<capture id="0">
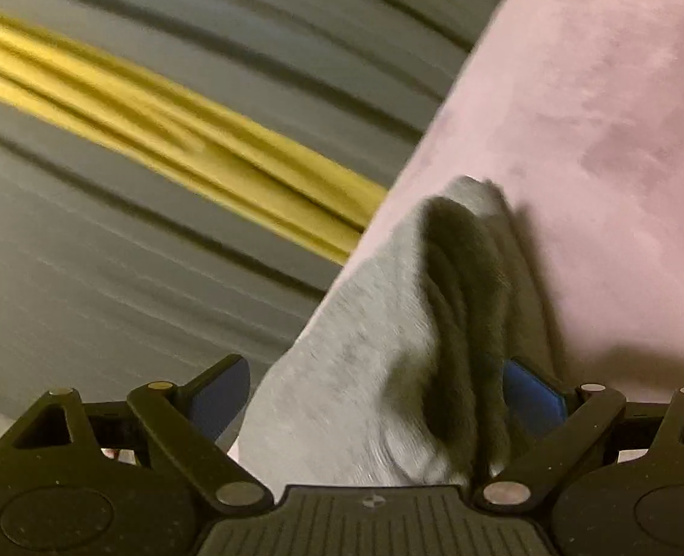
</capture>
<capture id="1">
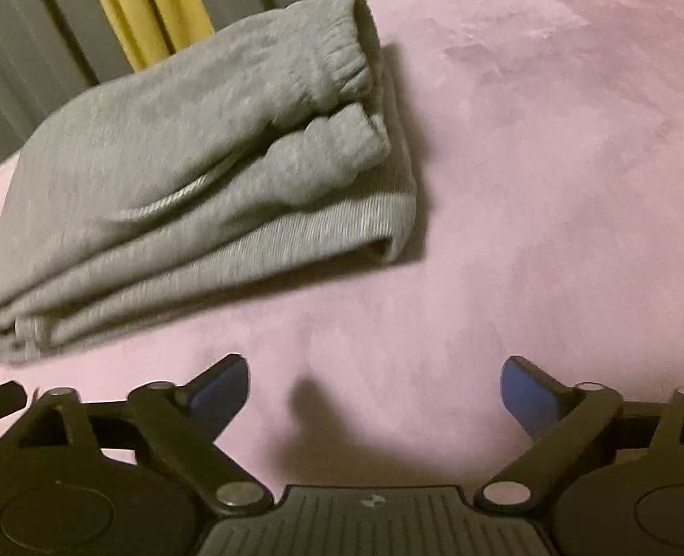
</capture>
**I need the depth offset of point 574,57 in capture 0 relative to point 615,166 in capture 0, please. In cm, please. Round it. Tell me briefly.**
6 centimeters.

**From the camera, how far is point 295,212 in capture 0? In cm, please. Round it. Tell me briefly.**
That's 118 centimeters.

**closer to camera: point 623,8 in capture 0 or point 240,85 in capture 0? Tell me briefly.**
Point 623,8 in capture 0, by the look of it.

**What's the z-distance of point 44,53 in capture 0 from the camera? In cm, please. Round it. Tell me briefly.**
Depth: 90 centimeters.

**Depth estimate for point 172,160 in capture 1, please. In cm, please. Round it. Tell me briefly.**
It's about 23 centimeters away.

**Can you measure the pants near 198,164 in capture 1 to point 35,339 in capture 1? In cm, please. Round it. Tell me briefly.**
My estimate is 17 centimeters.

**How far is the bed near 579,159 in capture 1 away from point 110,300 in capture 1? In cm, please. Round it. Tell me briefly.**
roughly 29 centimeters

